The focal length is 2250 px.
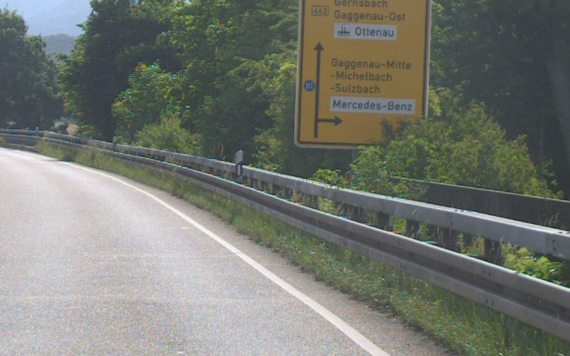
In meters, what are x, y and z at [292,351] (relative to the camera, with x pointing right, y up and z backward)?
(0.05, -1.22, -16.01)

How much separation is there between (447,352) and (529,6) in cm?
5358

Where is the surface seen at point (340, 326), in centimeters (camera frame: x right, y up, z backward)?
(44, -119, -1813)

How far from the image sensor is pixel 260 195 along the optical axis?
38.6 metres

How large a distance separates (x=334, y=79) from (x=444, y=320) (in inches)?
912

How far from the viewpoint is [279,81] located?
4505cm

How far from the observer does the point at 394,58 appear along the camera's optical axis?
39752 millimetres

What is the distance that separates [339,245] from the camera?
2544 centimetres

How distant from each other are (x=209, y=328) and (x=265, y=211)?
18.5 meters

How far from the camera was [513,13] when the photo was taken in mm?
69538

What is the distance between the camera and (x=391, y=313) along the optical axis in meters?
19.5

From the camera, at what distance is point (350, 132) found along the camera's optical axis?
130 ft

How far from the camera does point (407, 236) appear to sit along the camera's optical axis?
2059cm

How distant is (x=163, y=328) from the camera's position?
17.6m

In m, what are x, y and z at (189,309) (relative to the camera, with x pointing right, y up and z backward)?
(-0.82, -1.13, -19.46)

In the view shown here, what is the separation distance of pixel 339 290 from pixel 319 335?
5.13 meters
